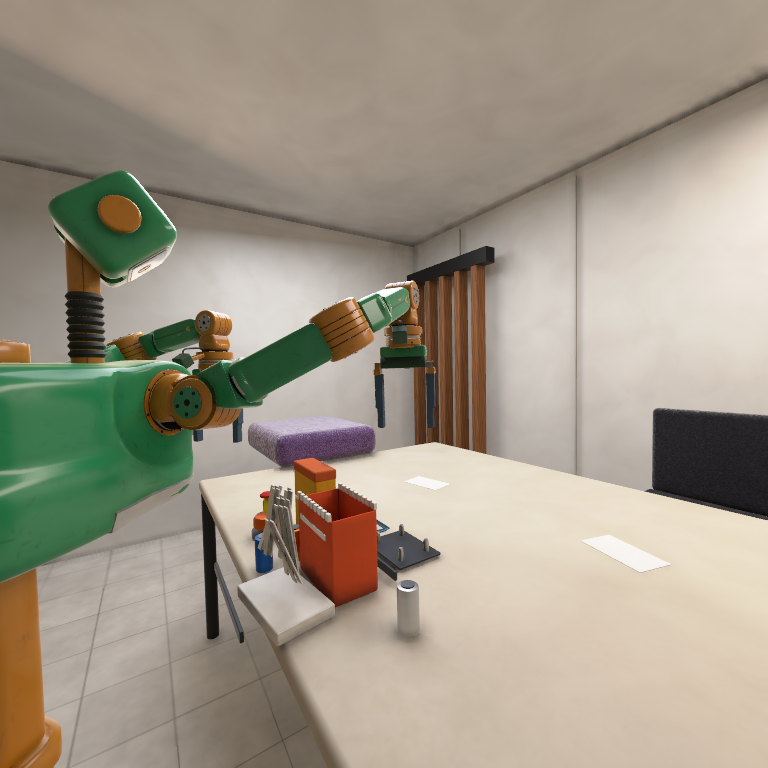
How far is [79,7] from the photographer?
4.440 ft

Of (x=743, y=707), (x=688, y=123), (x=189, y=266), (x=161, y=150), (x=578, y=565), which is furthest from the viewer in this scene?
(x=189, y=266)

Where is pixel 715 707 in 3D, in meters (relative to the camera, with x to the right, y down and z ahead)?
(0.496, 0.484, 0.546)

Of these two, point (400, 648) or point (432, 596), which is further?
point (432, 596)

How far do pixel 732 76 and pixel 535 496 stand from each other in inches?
86.92

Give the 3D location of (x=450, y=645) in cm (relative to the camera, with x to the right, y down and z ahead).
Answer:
(12.4, 48.6, 67.8)

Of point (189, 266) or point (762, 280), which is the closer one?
point (762, 280)

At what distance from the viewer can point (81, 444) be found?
1.298 ft

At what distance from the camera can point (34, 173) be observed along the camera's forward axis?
7.714 ft

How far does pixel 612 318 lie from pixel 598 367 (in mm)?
325

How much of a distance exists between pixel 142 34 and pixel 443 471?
2.266 metres

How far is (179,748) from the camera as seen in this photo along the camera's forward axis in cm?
122.1

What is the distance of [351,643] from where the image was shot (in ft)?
2.255

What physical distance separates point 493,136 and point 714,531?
7.250 feet

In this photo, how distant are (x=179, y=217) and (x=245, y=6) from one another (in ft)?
5.864

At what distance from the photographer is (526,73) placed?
1697mm

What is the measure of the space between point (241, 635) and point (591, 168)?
304.8 cm

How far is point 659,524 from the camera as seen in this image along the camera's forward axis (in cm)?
117.2

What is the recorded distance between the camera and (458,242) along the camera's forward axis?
344.9 cm

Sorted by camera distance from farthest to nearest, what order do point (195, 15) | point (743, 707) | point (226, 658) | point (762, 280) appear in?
point (762, 280), point (226, 658), point (195, 15), point (743, 707)

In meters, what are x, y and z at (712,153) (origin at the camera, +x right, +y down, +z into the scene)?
(1.716, -1.204, 1.904)

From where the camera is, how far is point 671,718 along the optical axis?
53.0cm

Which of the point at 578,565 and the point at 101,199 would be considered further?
the point at 578,565
